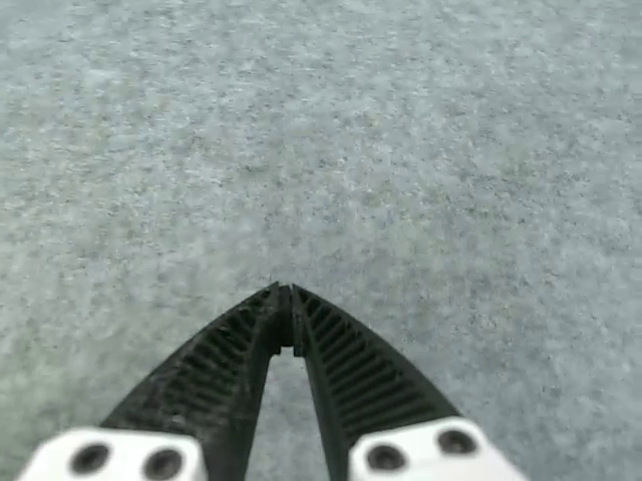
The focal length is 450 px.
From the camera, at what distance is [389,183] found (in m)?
0.215

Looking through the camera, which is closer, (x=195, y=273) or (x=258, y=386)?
(x=258, y=386)

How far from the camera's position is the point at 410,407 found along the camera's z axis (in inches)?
3.41

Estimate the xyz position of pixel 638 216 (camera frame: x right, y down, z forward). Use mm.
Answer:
(156, -8, 220)

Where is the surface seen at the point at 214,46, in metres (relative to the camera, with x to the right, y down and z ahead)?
(-0.050, -0.093, 0.227)

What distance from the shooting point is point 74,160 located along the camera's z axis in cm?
20.1

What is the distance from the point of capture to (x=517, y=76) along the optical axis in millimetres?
243

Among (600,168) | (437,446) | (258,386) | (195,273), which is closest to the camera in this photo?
(437,446)

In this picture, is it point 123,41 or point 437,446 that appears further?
point 123,41

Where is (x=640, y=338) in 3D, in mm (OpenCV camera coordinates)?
(144, 46, 201)

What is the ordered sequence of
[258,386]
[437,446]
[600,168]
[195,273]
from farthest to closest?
1. [600,168]
2. [195,273]
3. [258,386]
4. [437,446]

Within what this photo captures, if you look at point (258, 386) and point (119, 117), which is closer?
point (258, 386)

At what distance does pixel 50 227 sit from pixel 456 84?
204mm

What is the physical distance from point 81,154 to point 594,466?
25.1 centimetres

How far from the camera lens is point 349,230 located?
20.4cm

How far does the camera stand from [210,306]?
18.7cm

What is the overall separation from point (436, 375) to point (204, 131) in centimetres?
14.9

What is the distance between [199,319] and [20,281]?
0.073 m

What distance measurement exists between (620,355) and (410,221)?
107mm

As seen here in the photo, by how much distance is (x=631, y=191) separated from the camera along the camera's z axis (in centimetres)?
22.4

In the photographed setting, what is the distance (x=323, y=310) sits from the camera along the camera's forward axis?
122 mm

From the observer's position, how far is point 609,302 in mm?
205

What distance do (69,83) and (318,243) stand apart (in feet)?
0.452
